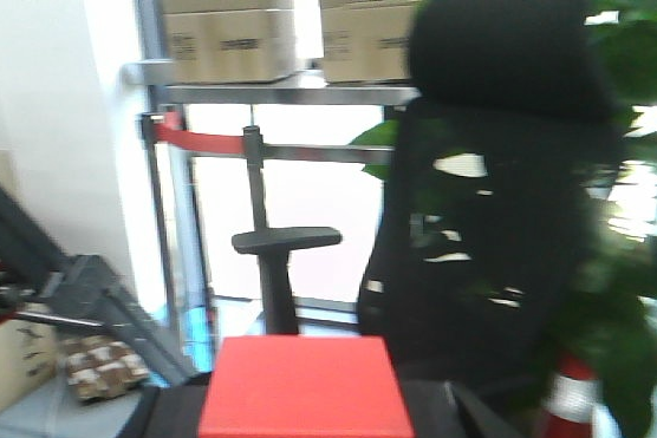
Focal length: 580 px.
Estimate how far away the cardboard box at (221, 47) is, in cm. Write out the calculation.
Real size ≈ 32.5 cm
Endpoints: (171, 50), (293, 44)
Size in pixels = √((293 - 171)² + (50 - 44)²) = 122 px
Distance = focal length · real size / size in pixels = 580 · 32.5 / 122 = 154.5 cm
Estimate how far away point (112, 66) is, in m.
1.928
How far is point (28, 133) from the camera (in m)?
2.085
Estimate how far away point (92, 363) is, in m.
2.014
